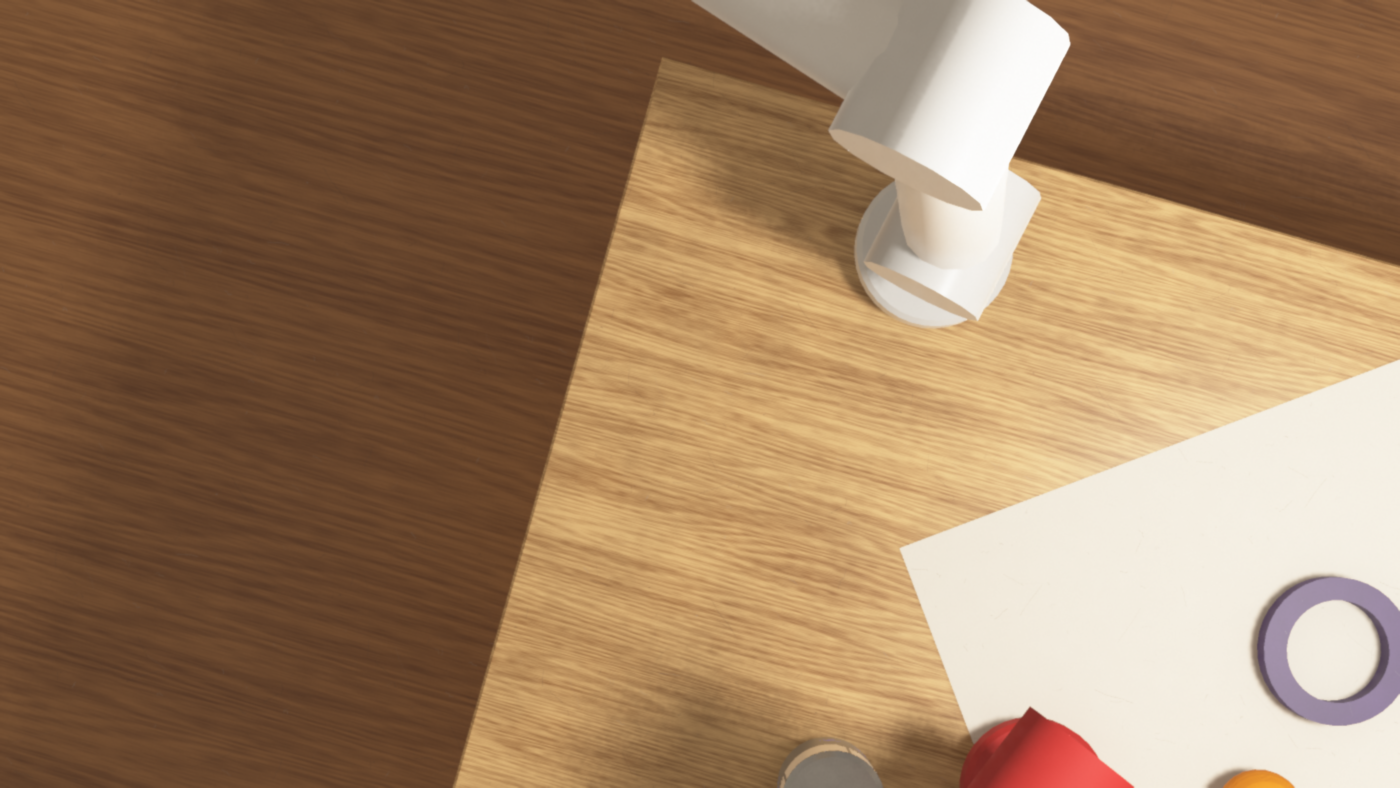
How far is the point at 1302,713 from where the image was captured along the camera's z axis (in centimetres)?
189.3

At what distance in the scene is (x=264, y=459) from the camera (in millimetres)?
2597

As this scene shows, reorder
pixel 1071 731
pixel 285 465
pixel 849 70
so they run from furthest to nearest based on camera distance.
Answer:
1. pixel 285 465
2. pixel 1071 731
3. pixel 849 70

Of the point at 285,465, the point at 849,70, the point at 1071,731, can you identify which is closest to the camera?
the point at 849,70

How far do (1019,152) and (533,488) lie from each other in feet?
1.977

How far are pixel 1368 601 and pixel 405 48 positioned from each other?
1.186m

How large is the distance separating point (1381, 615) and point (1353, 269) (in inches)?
10.28

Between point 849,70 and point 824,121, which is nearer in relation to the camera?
point 849,70

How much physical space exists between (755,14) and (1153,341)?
2.317 ft

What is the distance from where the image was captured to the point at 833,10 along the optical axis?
4.237 ft

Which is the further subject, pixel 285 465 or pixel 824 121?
pixel 285 465

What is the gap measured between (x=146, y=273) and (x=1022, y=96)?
4.969 ft

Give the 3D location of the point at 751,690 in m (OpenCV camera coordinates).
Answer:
(0.039, 0.223, 1.918)

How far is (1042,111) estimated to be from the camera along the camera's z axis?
2610 mm

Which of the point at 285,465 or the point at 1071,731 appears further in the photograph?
the point at 285,465

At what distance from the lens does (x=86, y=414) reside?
2599 mm

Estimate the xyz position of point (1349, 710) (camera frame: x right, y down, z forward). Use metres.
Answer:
(0.481, 0.235, 1.893)

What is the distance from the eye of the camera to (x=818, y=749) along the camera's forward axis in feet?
6.010

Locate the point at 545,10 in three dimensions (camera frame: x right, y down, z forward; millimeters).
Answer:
(-158, -393, 2614)

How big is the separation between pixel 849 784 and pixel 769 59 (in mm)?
1017

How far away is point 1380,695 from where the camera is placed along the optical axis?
1893 millimetres

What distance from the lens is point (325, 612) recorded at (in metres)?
2.591

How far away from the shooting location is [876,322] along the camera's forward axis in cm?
192.9
